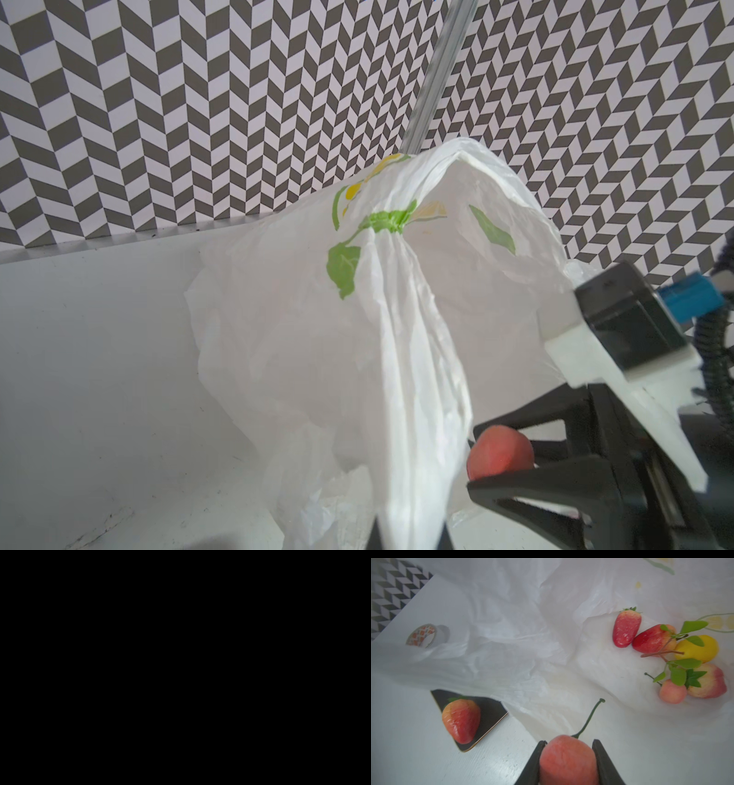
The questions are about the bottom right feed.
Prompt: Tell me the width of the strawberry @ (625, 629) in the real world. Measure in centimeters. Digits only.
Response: 4.9

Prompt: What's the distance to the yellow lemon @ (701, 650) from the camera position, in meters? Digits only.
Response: 0.214

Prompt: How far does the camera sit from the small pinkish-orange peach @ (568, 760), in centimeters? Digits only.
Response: 6.9

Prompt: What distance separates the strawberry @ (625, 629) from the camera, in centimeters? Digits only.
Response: 26.5

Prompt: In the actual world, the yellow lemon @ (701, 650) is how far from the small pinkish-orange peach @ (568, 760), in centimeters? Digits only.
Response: 28.6

